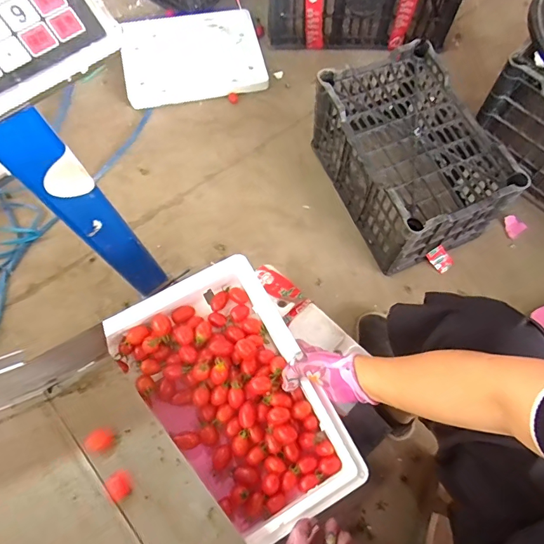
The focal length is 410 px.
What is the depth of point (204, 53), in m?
1.049
